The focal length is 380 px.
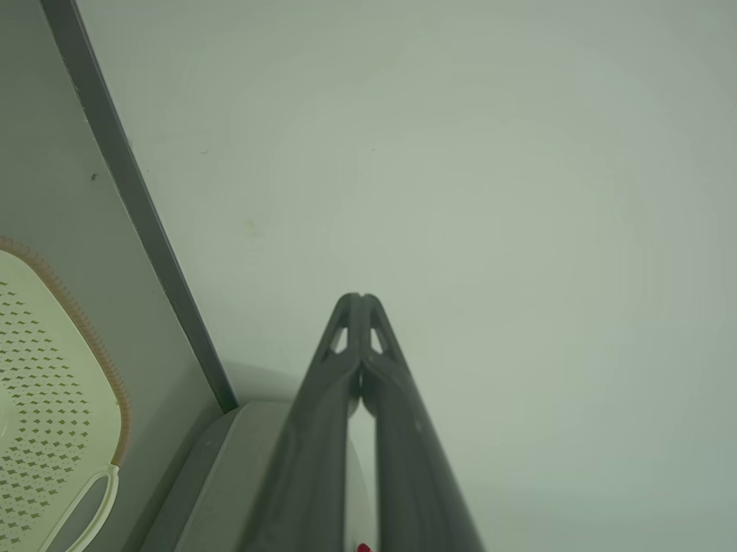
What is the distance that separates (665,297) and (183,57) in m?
0.780

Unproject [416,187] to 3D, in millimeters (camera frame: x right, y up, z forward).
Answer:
(71, 129, 552)

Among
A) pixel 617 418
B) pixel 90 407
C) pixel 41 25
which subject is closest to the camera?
pixel 90 407

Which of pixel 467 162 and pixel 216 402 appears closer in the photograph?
pixel 467 162

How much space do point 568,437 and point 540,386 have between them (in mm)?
142

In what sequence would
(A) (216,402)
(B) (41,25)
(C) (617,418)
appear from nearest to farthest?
(B) (41,25)
(C) (617,418)
(A) (216,402)

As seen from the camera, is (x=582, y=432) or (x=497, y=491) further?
(x=497, y=491)

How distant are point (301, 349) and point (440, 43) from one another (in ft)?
1.782

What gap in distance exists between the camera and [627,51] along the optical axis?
44.4cm

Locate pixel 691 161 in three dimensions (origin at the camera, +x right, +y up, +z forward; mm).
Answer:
(420, 150, 484)

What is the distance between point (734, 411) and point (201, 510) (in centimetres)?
97.0

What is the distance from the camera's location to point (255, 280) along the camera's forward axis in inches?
25.38

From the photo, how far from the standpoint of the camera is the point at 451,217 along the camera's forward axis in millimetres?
570

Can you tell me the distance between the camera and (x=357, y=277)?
0.628m

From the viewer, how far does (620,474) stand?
2.452 feet

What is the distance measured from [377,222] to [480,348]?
29.6 cm

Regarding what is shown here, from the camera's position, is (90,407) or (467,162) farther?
(467,162)

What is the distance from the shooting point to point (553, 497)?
830 mm

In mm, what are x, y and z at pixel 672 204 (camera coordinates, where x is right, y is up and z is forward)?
(414, 98, 508)

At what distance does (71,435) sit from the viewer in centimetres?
39.7

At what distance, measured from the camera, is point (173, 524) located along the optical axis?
614 millimetres

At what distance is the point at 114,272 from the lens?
58.8cm

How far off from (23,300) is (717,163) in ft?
2.621
